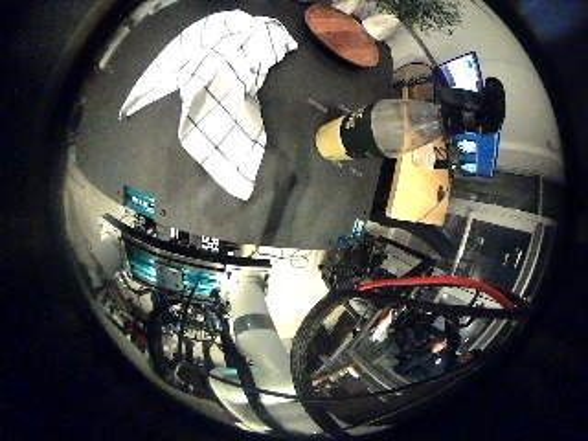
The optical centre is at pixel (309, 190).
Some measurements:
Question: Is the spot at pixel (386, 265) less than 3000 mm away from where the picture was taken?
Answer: Yes.

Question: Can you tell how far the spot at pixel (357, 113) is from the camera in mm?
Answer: 177

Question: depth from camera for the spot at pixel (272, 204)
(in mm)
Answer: 262

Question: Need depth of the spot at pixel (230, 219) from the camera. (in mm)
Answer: 226

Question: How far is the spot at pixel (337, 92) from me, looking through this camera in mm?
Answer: 301

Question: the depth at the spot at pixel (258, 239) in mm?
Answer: 253

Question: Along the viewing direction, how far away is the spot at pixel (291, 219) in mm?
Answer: 282

